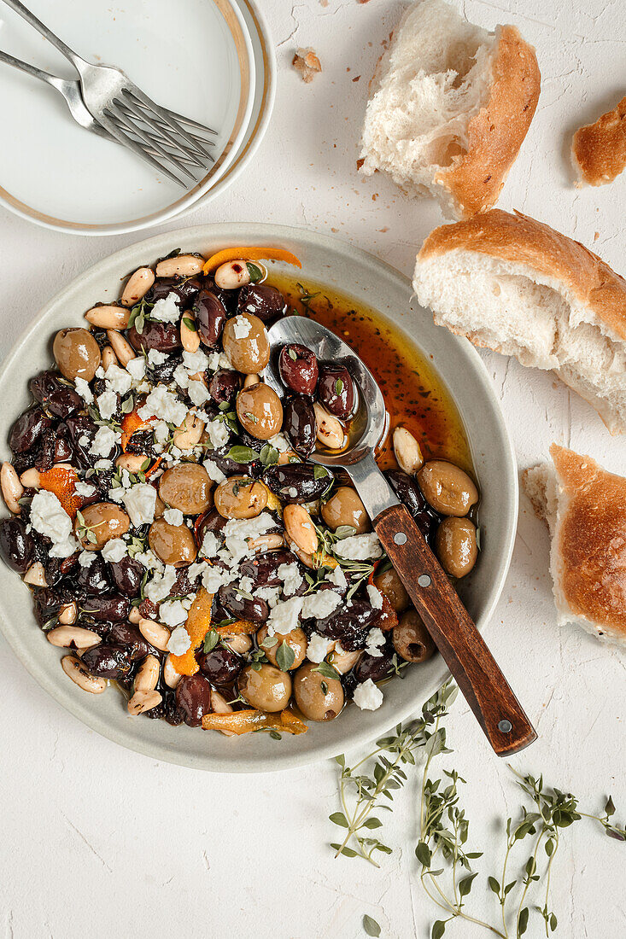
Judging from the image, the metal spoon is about 20.7 cm long.
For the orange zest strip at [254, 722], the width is 0.8 cm.
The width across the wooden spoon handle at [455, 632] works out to 1.8 cm.
